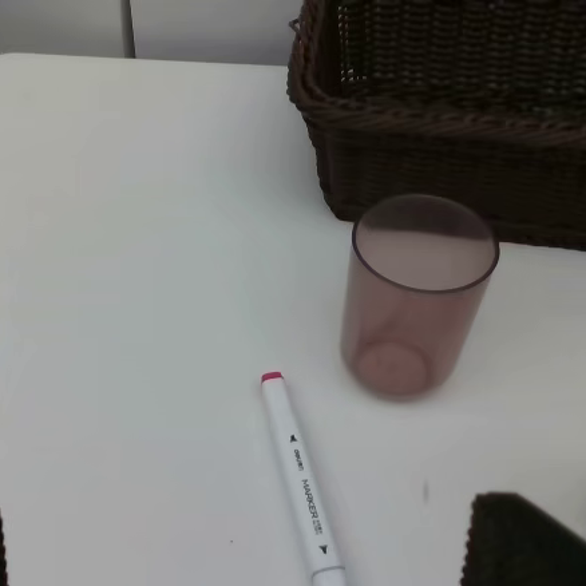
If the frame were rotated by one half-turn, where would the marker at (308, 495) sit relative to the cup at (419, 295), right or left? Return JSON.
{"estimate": "right"}

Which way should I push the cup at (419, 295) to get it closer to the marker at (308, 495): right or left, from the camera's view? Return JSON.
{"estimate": "left"}

